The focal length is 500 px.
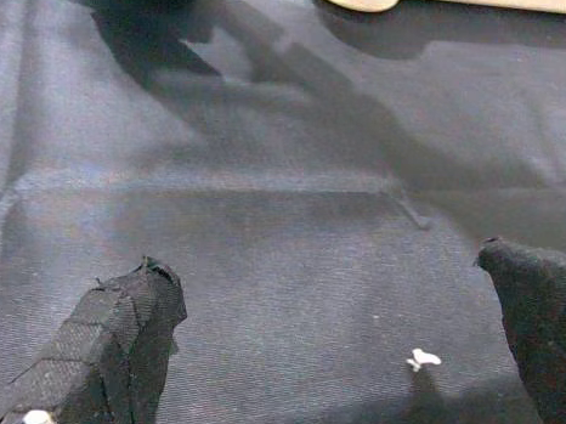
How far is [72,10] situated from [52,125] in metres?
0.07

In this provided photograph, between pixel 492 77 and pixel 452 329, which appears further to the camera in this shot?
pixel 492 77

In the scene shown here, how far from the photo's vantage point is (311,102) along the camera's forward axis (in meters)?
0.24

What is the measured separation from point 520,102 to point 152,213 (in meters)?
0.22

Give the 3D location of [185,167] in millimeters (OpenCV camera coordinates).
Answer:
(-39, -18, 199)

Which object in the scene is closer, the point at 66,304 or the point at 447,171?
the point at 66,304

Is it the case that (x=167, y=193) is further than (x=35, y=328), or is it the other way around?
(x=167, y=193)

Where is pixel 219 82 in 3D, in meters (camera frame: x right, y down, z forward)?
(-0.030, -0.061, 0.233)

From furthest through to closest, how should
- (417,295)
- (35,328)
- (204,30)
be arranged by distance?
1. (204,30)
2. (417,295)
3. (35,328)

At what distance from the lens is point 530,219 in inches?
8.99

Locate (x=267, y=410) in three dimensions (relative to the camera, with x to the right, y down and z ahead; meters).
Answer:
(-0.005, 0.061, 0.151)

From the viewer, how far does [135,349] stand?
8.1 centimetres

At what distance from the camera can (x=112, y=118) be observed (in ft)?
0.68

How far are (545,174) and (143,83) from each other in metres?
0.20

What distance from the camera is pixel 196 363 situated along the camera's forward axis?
0.505 feet

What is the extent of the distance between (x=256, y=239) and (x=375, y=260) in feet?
0.16

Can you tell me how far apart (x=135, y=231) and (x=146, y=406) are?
0.327 feet

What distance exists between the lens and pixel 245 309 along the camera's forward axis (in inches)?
6.63

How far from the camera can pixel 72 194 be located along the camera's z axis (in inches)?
7.09

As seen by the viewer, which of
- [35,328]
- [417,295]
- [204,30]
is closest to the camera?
[35,328]

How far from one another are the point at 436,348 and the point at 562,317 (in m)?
0.10

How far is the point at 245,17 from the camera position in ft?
0.88

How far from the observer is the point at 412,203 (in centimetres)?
21.7
